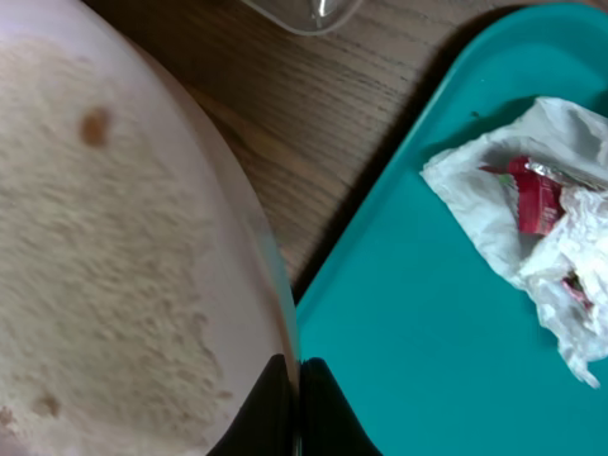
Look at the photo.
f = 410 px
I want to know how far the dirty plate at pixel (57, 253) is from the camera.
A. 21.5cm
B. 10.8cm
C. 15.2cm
B. 10.8cm
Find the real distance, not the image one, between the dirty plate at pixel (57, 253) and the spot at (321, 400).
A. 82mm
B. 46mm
A. 82mm
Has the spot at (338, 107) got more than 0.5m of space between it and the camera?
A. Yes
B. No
B. No
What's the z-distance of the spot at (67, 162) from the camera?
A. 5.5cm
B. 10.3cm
B. 10.3cm
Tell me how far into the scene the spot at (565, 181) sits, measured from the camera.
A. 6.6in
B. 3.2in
A. 6.6in
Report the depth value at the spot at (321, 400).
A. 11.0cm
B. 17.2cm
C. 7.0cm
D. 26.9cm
C. 7.0cm
